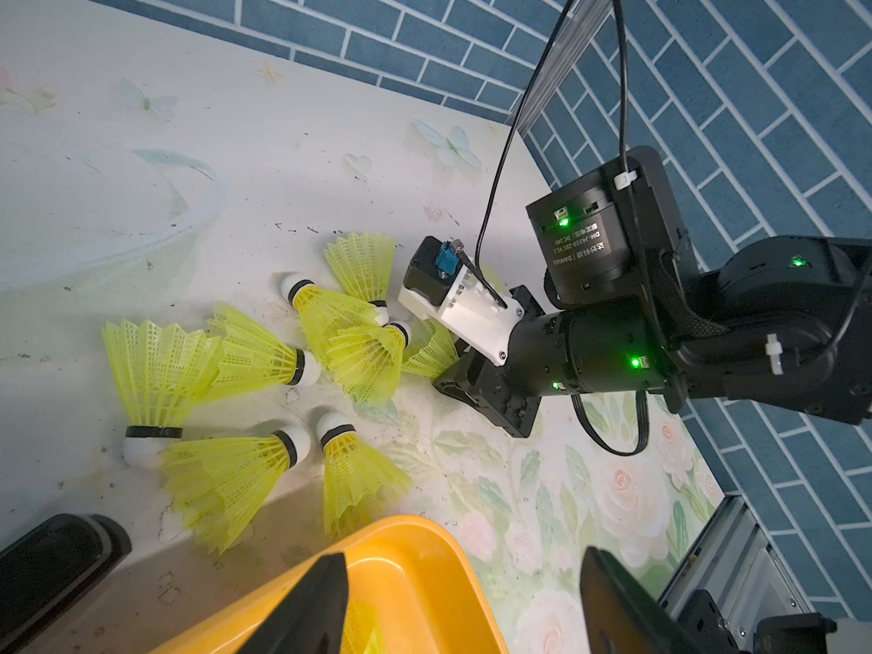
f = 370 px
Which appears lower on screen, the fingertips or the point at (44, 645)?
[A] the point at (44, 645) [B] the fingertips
[A] the point at (44, 645)
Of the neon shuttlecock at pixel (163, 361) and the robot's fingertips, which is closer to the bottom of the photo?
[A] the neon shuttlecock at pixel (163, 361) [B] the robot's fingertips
[B] the robot's fingertips
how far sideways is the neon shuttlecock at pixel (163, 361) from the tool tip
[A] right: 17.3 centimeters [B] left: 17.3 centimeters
[B] left: 17.3 centimeters
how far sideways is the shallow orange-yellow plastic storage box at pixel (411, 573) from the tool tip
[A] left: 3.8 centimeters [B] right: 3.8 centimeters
[A] left: 3.8 centimeters
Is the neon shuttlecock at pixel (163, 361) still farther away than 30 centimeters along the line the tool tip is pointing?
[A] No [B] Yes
[A] No
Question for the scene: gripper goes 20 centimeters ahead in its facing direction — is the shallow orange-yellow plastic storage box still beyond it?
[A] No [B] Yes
[A] No
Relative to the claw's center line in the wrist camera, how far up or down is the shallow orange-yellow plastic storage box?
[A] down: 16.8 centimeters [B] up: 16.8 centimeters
[A] down: 16.8 centimeters
